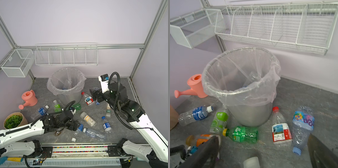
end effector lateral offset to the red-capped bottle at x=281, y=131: right by 0.079m
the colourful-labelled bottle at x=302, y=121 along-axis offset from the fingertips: 0.268m
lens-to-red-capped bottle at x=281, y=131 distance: 0.438m
